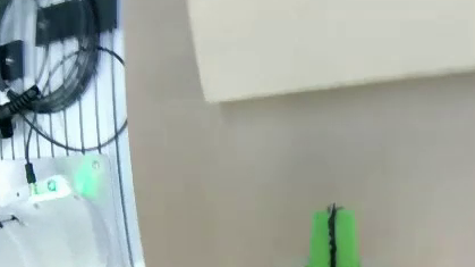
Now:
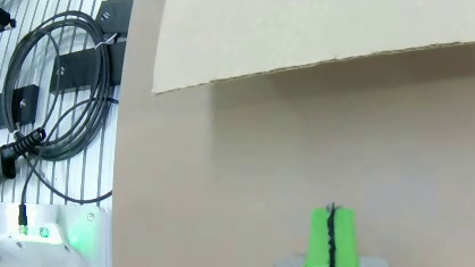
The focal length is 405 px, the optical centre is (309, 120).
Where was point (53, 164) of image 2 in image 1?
[50, 116]
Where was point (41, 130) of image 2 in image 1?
[35, 87]
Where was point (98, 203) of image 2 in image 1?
[99, 150]
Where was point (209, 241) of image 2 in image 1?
[224, 194]
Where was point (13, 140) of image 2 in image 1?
[6, 99]
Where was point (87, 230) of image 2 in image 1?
[92, 176]
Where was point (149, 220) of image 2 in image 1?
[167, 180]
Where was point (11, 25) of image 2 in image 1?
out of view
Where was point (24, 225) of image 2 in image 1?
[33, 183]
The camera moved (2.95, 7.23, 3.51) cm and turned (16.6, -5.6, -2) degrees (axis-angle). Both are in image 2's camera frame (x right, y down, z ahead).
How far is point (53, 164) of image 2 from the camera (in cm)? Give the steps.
Same point in image 1: (50, 116)
Lens distortion: too large to triangulate
Depth by eye: about 50.0 cm
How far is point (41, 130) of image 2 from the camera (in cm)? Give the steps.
Same point in image 1: (35, 87)
Lens distortion: too large to triangulate
Depth by eye: about 48.0 cm
